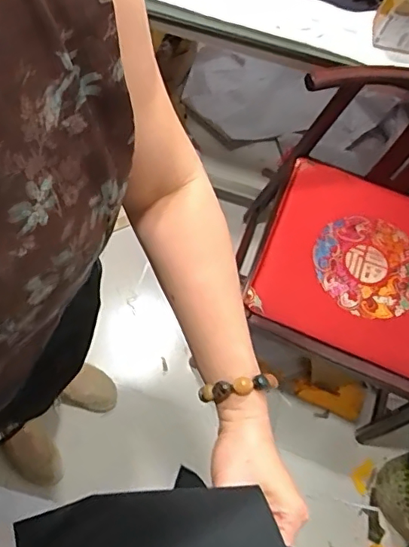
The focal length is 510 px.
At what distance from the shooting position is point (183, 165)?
43.1 centimetres

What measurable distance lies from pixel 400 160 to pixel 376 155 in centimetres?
76.0

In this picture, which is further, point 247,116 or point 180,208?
point 247,116

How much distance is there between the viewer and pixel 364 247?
1124mm

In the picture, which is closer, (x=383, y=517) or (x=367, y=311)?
(x=367, y=311)

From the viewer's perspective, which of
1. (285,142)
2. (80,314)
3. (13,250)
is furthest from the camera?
(285,142)

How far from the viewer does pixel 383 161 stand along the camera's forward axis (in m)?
1.15

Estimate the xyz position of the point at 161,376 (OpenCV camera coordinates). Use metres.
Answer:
(-0.124, 0.273, 1.431)

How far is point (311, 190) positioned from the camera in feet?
3.94

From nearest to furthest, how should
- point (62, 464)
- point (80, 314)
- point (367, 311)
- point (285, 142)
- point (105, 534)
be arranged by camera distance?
point (105, 534) → point (80, 314) → point (367, 311) → point (62, 464) → point (285, 142)

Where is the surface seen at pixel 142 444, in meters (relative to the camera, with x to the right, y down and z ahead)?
(-0.164, 0.424, 1.341)

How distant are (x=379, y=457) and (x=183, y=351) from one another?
54.7cm

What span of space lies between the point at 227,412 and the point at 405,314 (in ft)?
2.51

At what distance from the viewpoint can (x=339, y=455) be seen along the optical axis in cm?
143.2

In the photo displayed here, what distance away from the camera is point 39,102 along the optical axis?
0.792ft

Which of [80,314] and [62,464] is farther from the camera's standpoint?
[62,464]

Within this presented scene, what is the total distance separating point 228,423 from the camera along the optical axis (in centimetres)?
46.5

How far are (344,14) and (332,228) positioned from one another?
43.4cm

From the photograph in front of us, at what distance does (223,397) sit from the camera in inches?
18.21

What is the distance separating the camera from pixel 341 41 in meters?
1.02

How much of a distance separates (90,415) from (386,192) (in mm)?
901

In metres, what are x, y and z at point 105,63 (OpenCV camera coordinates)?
(-0.055, -0.116, 0.264)

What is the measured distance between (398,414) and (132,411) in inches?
25.54
